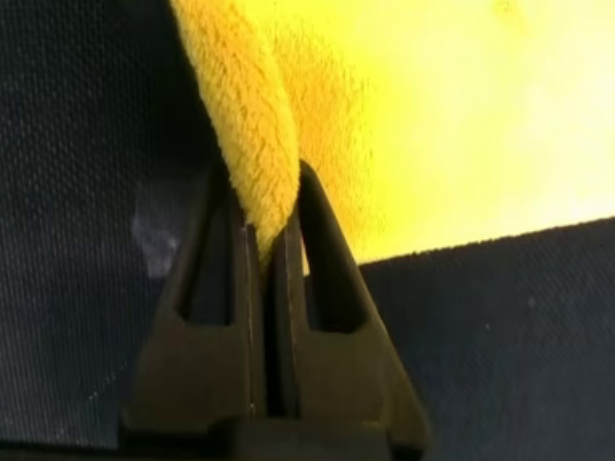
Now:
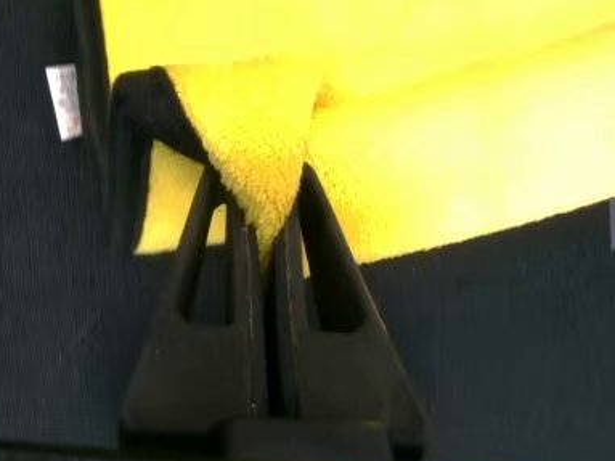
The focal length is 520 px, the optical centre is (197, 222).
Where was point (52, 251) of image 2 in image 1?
[46, 300]
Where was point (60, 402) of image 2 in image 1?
out of view
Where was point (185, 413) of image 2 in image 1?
on the gripper
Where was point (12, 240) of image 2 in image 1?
out of view
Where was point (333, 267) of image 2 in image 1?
on the gripper
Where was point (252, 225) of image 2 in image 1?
on the gripper
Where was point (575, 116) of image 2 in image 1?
out of view
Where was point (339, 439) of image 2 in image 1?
on the gripper
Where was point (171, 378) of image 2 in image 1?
on the gripper
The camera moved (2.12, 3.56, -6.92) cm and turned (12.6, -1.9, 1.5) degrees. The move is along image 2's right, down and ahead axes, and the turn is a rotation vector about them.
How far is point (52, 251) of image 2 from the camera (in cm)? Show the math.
Same point in image 1: (46, 300)
Lens distortion: small
Corrected for the turn = (46, 300) rotated by (-12.6, 1.9, -1.5) degrees = (60, 426)
Parallax in y = 426 - 251 = 175 px
Pixels from centre = 426 - 222 = 204 px
Depth = (focal length * move down - pixels from centre * move ahead) / parallax = (520 * 3.56 - 204 * (-6.92)) / 175 = (1851.2 - (-1411.68)) / 175 = 3262.88 / 175 = 18.6 cm
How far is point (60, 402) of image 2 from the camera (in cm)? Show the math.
Same point in image 1: out of view, so can't triangulate
Depth by eye: about 19.0 cm
